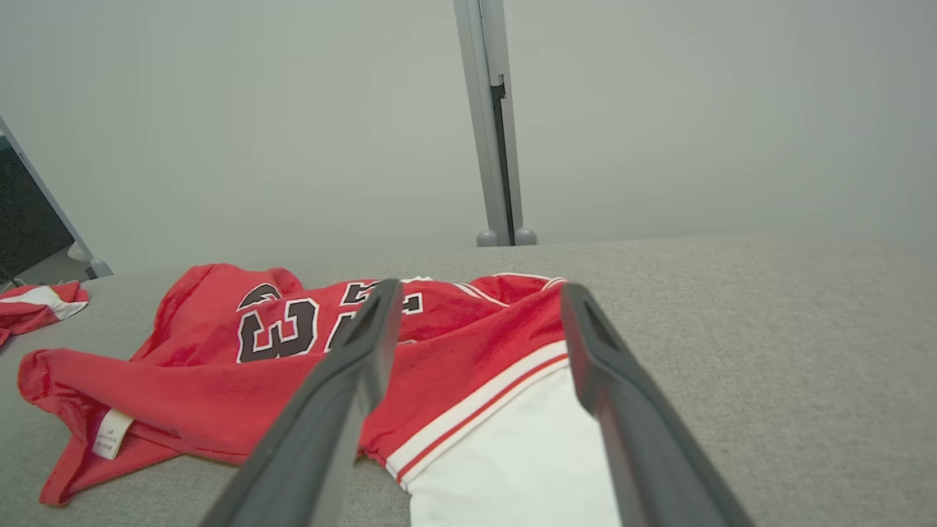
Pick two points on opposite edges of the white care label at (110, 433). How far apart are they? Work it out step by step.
Actual span: about 2.9 cm
Opposite edges: (100, 455), (121, 412)
Span in the image = sqrt((121 - 100)^2 + (455 - 412)^2) = 48 px
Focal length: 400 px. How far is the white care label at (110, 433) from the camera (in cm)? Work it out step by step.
Distance from the camera = focal length * actual span / span in the image = 400 * 2.9 / 48 = 24.2 cm
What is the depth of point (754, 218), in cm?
64.9
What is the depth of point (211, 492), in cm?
22.3
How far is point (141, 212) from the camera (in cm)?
85.6
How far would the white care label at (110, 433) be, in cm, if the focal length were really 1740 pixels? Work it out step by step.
Distance from the camera = focal length * actual span / span in the image = 1740 * 2.9 / 48 = 105.1 cm
